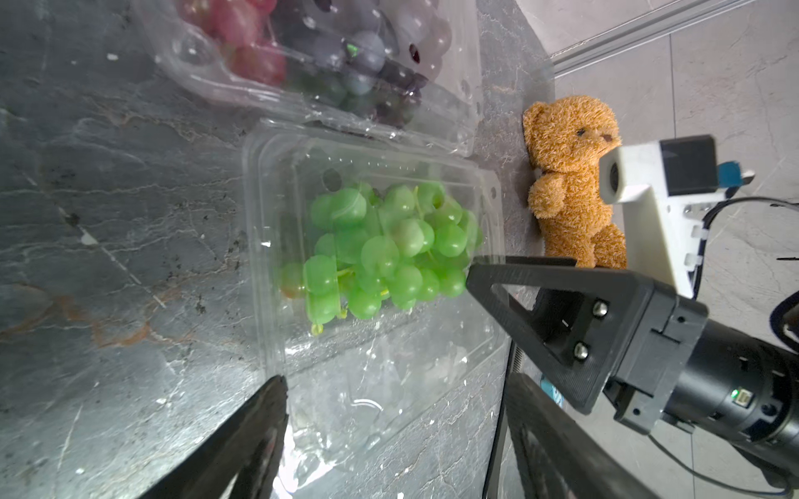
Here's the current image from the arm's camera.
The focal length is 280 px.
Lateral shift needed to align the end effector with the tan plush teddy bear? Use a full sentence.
The sideways correction needed to align the end effector with the tan plush teddy bear is 0.24 metres right.
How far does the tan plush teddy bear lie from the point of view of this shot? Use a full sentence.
Looking through the camera, the tan plush teddy bear is about 0.39 metres away.
